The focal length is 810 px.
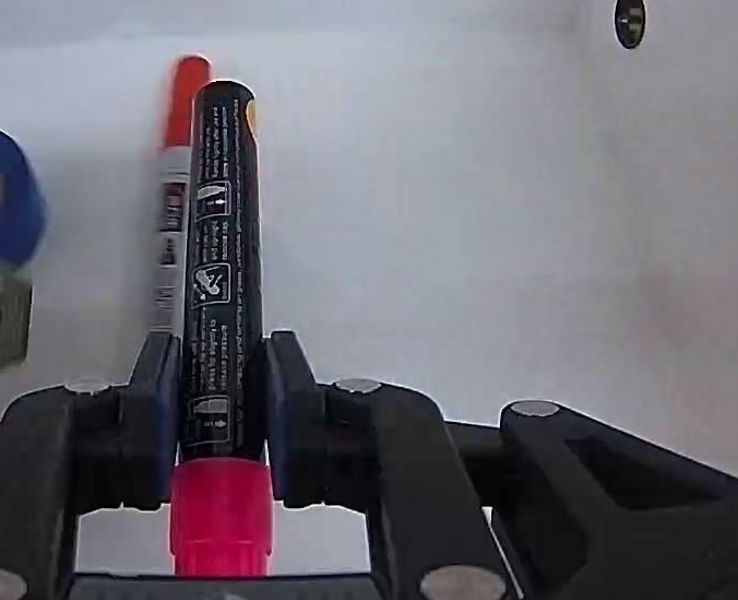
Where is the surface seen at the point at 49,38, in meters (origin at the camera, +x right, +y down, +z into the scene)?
(-0.124, -0.101, 0.290)

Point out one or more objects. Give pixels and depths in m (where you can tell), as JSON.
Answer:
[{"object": "orange cap", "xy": [177, 148]}, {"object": "pink cap", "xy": [222, 517], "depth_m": 0.123}]

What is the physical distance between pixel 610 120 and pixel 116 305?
188 mm

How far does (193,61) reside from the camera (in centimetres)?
28.6

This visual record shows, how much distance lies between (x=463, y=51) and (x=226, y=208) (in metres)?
0.184

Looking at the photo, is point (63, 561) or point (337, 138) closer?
point (63, 561)

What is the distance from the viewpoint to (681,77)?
237 mm

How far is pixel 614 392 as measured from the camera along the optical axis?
259 millimetres

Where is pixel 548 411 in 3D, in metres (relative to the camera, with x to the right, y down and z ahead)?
(0.022, 0.014, 0.098)

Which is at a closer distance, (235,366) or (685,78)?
(235,366)

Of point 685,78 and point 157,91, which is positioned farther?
point 157,91

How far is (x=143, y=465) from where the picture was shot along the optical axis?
94 millimetres

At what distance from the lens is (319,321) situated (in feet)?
0.852

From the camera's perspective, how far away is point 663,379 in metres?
0.260

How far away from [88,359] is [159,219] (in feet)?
0.172

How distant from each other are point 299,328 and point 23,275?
9.3cm

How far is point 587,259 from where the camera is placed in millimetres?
279

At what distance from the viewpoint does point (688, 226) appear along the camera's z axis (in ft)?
0.804
